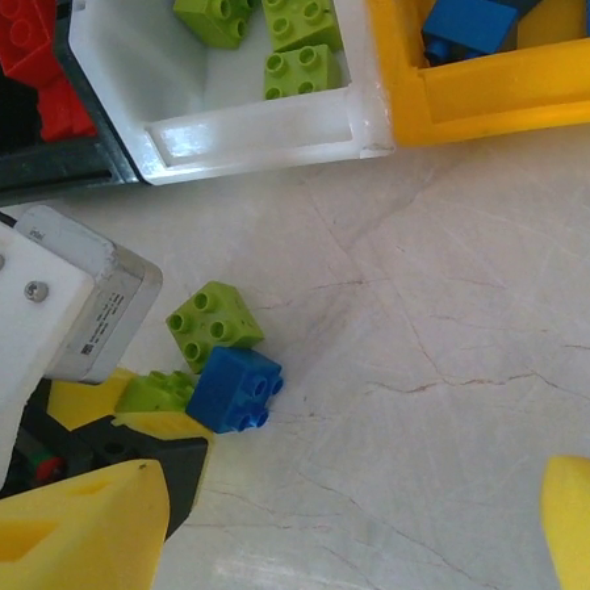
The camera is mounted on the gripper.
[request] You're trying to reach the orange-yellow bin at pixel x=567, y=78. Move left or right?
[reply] The orange-yellow bin at pixel x=567, y=78? right.
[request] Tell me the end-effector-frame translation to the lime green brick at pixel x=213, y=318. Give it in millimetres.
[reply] In gripper coordinates, the offset from the fingertips to the lime green brick at pixel x=213, y=318 is 61 millimetres to the left, 42 millimetres down and 136 millimetres forward.
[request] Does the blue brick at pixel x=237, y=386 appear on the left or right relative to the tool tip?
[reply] The blue brick at pixel x=237, y=386? left.
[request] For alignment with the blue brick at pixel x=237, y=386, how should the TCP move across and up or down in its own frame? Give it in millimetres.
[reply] To center the blue brick at pixel x=237, y=386 on the tool axis, the gripper moves 46 millimetres to the left and 57 millimetres down.
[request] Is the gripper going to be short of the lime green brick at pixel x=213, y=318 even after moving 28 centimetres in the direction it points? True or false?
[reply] false
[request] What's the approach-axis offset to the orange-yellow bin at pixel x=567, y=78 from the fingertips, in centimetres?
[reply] Estimated 12.1 centimetres.
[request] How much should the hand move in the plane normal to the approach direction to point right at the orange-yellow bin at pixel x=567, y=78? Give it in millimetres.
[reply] You'd move 74 millimetres to the right and 60 millimetres up.
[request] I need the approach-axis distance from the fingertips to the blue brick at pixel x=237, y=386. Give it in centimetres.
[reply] I'd say 10.5 centimetres.
